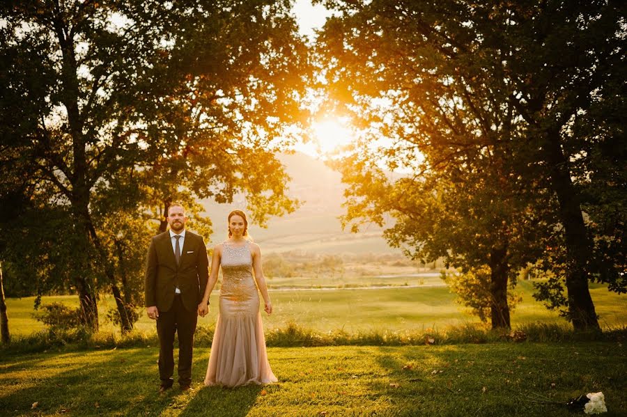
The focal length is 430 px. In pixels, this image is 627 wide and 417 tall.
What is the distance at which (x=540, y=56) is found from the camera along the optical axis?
10.2 m

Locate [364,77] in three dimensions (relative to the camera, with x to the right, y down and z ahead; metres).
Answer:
(1.75, -4.47, 14.70)

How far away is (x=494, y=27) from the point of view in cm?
1202

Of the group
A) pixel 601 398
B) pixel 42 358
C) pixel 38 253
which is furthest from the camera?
pixel 38 253

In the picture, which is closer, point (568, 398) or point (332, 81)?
point (568, 398)

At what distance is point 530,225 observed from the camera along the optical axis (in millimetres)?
13320

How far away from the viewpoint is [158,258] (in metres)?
6.72

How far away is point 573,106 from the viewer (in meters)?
11.2

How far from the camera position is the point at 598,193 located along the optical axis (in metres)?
9.55

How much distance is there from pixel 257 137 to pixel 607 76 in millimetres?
11085

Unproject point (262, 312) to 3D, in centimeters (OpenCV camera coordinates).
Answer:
(-232, 481, 1981)

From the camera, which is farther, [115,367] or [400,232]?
[400,232]

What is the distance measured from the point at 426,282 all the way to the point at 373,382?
5032cm

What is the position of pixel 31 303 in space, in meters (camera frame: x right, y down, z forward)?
(-19.40, 6.50, 29.56)

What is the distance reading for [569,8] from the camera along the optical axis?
1075 centimetres

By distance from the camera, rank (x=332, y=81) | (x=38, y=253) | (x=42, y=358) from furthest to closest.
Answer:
(x=332, y=81), (x=38, y=253), (x=42, y=358)

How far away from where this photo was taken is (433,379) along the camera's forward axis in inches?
271

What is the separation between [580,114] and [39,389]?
13.3 metres

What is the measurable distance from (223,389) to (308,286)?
4289 centimetres

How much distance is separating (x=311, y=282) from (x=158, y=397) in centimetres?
5032

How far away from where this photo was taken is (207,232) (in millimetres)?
19359

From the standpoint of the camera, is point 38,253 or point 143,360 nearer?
point 143,360

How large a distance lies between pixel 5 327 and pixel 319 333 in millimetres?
9102
